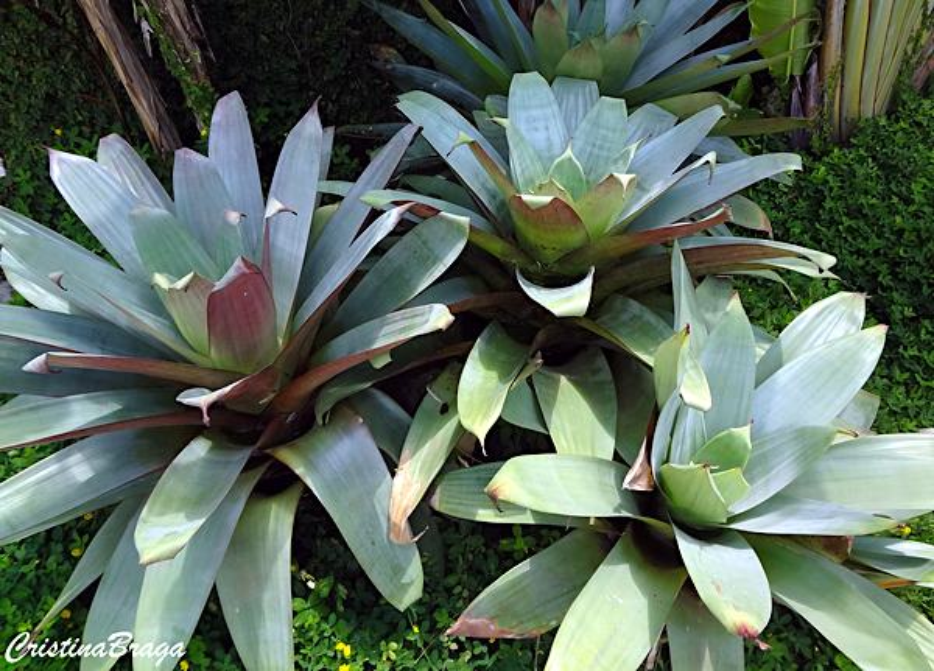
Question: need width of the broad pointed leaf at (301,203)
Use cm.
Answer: Roughly 9.8 centimeters.

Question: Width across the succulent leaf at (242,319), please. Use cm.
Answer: 12.6 centimeters wide.

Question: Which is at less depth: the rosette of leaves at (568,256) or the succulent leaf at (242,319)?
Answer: The succulent leaf is closer.

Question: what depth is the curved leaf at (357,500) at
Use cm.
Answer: Approximately 158.8 centimeters.

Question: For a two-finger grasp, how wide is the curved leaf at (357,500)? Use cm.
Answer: I'd say 13.5 centimeters.

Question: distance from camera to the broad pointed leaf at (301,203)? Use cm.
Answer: The broad pointed leaf at (301,203) sits about 177.4 centimeters away.

